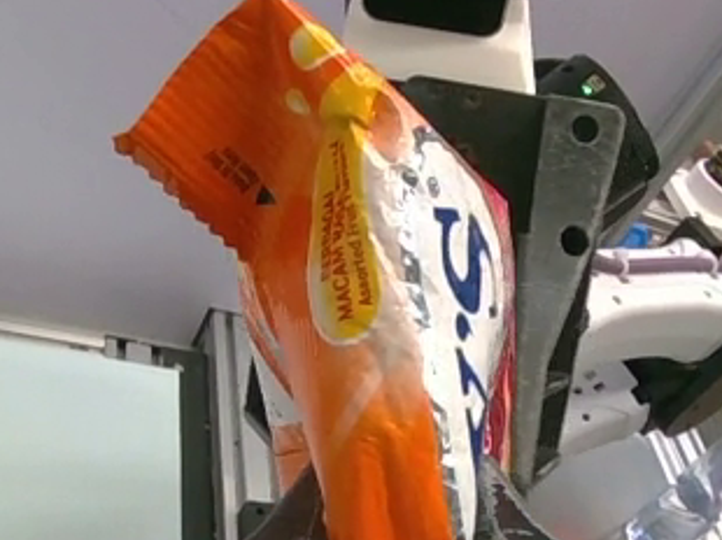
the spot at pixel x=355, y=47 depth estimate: 10.5 inches
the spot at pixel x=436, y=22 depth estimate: 10.6 inches
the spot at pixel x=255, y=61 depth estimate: 5.3 inches
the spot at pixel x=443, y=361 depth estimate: 4.5 inches
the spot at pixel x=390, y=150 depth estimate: 4.9 inches
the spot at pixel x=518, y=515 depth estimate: 4.3 inches
